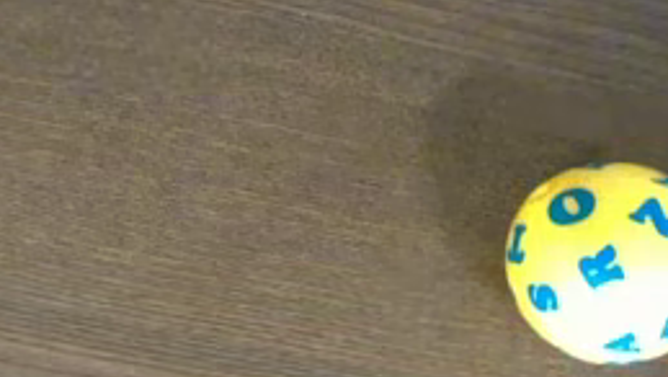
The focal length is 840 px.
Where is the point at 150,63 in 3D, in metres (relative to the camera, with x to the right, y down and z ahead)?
(-0.073, -0.049, 0.328)

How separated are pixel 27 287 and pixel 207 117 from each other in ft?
0.31

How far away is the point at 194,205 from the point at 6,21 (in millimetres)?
108

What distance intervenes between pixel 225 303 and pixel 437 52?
13.0 cm

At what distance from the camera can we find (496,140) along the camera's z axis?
336 millimetres

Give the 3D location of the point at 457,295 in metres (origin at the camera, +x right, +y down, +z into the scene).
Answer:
(0.045, 0.040, 0.319)

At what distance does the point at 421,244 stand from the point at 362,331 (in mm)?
40

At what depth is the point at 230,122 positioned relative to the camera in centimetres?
32.6

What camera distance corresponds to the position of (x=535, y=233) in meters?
0.28

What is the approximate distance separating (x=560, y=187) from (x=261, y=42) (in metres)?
0.13

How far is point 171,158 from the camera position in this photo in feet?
1.05

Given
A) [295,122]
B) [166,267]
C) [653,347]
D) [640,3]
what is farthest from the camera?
[640,3]

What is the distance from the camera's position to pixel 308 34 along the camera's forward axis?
1.111 ft

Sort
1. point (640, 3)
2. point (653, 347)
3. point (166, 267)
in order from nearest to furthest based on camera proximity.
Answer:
point (653, 347)
point (166, 267)
point (640, 3)

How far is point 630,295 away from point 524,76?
4.46 inches

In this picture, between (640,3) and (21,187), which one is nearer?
(21,187)

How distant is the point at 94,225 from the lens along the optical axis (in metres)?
0.31

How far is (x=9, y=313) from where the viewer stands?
297 millimetres

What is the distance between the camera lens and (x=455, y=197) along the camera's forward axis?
329mm

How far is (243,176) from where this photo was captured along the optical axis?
0.32m

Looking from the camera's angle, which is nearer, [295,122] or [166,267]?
[166,267]

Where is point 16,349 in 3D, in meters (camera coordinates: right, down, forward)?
(-0.117, 0.059, 0.294)

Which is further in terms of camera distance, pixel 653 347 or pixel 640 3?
pixel 640 3
